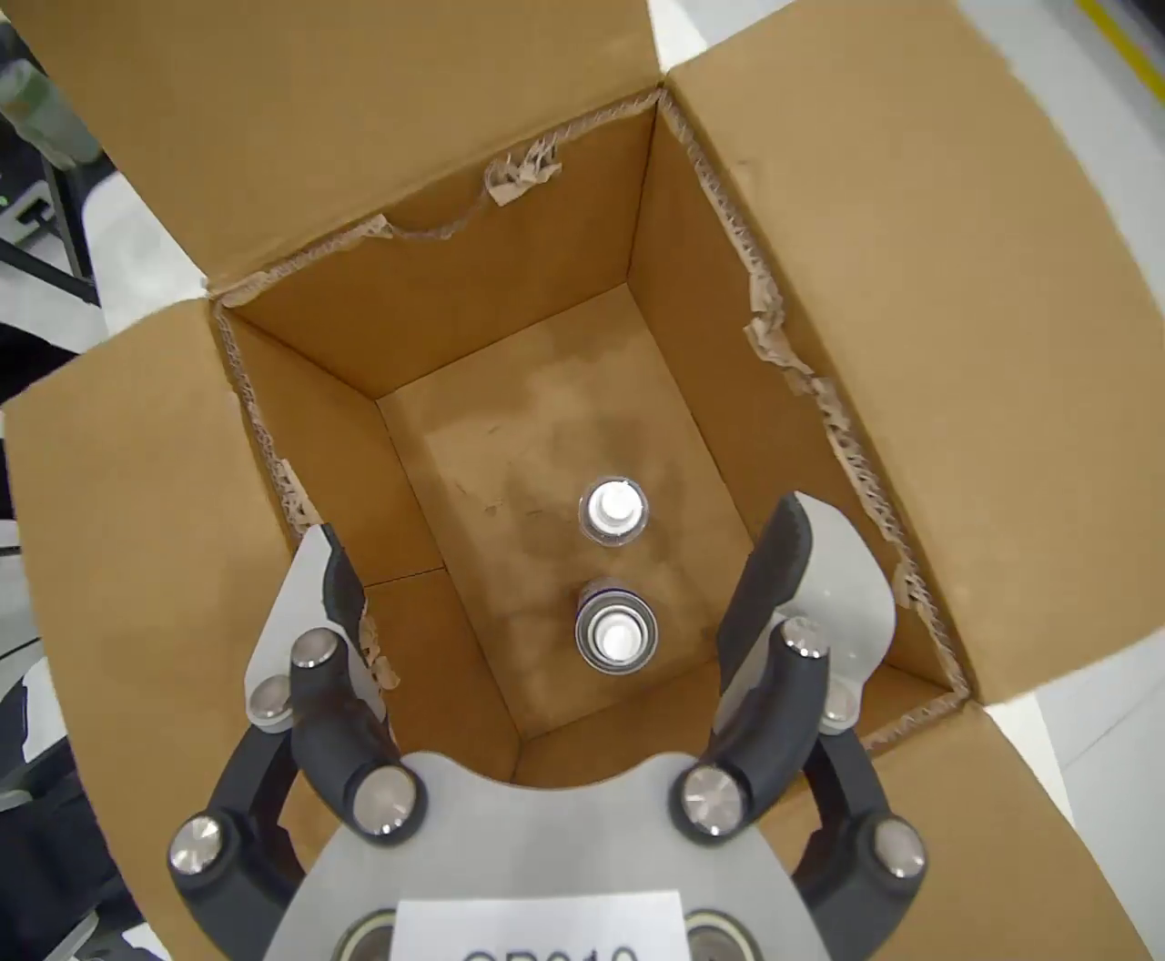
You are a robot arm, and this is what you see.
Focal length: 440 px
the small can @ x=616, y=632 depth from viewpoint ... 22.6 centimetres
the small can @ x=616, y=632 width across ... 4.2 centimetres
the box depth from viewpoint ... 17.5 centimetres
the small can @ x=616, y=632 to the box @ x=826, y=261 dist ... 19.3 centimetres
